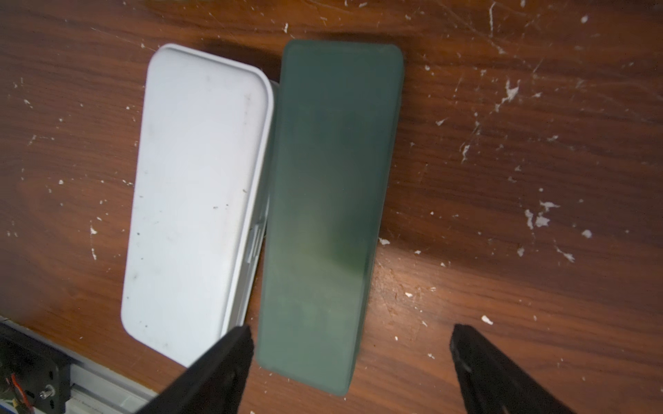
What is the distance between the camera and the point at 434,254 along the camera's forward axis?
0.501 feet

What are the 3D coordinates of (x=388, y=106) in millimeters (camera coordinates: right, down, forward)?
(26, -51, 125)

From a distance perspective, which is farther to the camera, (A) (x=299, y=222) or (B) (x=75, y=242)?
(B) (x=75, y=242)

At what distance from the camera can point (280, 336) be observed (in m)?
0.155

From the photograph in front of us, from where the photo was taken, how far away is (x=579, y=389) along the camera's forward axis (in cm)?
14.2

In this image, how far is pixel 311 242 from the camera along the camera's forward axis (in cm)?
14.3

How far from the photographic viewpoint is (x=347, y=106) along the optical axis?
130mm

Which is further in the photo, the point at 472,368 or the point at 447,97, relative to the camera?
the point at 447,97

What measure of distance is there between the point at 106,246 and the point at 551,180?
35.6 centimetres

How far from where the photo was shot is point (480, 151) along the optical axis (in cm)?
14.1

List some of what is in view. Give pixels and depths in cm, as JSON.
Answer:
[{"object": "green case", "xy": [323, 207], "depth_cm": 13.9}, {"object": "pale case", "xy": [197, 200], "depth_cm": 15.3}]

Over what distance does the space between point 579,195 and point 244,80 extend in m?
0.204

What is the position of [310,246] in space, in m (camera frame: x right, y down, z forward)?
(-0.018, 0.022, 0.144)

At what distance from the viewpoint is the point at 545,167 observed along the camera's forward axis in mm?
135

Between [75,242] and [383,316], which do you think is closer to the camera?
[383,316]

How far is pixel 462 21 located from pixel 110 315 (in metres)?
0.369

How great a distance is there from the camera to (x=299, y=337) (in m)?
0.152

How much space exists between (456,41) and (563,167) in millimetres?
92
